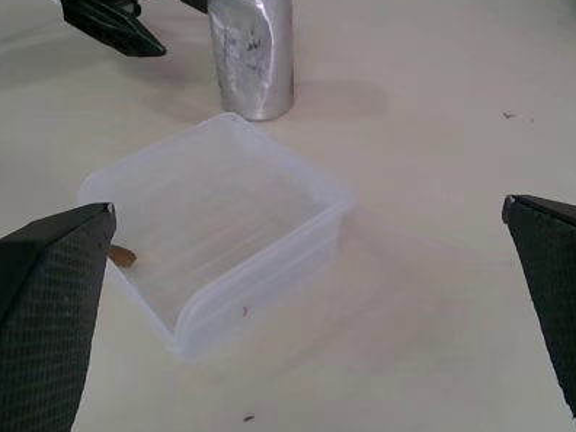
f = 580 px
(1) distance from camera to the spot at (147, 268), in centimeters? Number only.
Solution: 29.1
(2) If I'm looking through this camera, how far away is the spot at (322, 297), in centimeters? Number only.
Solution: 27.9
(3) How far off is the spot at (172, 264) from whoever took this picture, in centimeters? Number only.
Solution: 29.4
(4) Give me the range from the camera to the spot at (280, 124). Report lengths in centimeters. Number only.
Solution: 38.6
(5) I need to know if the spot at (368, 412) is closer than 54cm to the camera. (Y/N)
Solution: Y
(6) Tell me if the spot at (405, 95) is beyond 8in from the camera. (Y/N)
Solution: Y
